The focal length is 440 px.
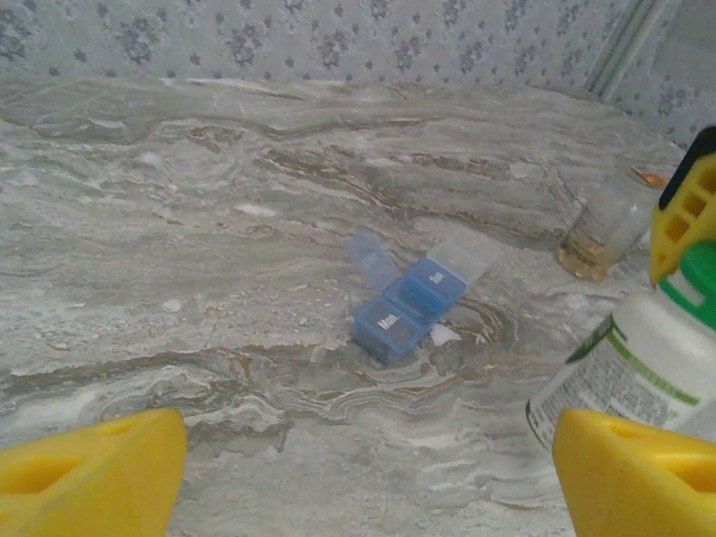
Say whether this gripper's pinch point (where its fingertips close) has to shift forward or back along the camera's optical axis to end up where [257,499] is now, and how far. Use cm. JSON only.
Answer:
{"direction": "forward", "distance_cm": 11.5}

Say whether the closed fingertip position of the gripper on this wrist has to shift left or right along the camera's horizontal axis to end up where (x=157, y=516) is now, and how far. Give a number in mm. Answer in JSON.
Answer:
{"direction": "left", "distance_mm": 40}

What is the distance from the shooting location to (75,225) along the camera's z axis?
308 mm

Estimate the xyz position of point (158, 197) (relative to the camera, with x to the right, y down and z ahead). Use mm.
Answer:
(-163, -57, 347)

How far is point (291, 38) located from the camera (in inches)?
21.33

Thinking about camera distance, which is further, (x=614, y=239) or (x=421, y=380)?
(x=614, y=239)

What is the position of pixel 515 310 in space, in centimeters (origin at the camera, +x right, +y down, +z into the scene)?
(11.7, 3.2, 33.7)

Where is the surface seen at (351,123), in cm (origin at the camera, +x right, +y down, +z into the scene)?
(-1.3, -16.8, 50.7)

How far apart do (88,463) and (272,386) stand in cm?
18.8

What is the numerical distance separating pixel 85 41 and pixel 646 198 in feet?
1.806

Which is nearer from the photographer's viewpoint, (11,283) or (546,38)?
(11,283)

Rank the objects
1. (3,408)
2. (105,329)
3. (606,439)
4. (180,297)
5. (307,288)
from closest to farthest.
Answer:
(606,439), (3,408), (105,329), (180,297), (307,288)

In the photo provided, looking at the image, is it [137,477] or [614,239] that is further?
[614,239]

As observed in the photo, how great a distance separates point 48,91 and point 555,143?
0.589 m

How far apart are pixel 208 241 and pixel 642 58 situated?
81.5 cm

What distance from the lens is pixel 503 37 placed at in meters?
0.675

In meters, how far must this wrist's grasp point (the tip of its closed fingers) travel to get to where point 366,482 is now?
0.150

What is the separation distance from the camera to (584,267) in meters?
0.374

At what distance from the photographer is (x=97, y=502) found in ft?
0.215

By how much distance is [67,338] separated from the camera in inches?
9.70

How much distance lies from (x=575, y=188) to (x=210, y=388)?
44.8 centimetres

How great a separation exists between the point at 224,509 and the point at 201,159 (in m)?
0.297

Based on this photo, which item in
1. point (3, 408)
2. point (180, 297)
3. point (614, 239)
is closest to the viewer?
point (3, 408)

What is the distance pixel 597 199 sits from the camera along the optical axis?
35.3 cm

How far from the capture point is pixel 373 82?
1.990ft

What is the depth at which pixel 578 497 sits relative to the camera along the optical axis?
0.083 m

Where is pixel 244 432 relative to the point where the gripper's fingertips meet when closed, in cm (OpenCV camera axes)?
(-6.4, 5.1, 13.6)
